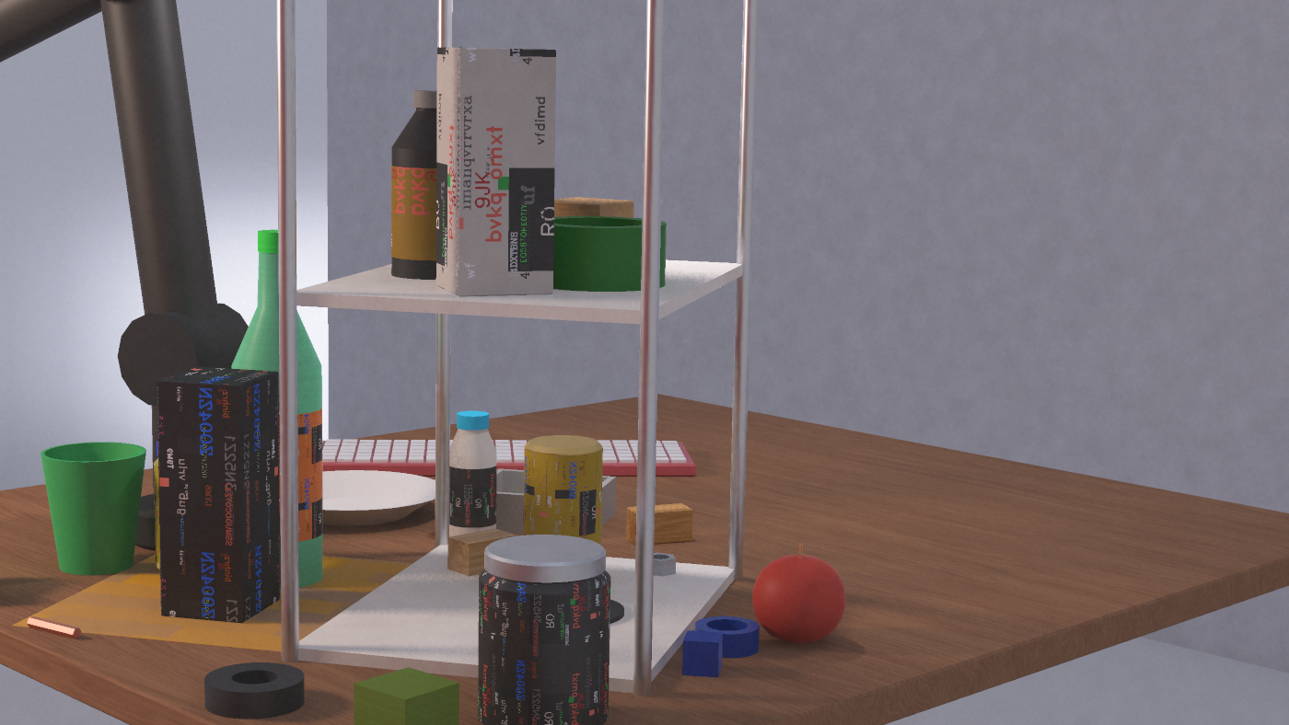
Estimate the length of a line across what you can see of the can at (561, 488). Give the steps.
True size ≈ 6.4 cm
Endpoints: (524, 488), (601, 490)
Apparent size = sqrt((601 - 524)^2 + (490 - 488)^2) = 77 px
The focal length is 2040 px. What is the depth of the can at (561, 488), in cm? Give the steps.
Depth = focal length * true size / apparent size = 2040 * 6.4 / 77 = 169.6 cm
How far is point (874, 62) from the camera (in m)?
5.38
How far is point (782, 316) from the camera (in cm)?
568.8
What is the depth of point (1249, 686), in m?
4.60
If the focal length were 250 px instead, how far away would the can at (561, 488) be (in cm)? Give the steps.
Depth = focal length * true size / apparent size = 250 * 6.4 / 77 = 20.8 cm
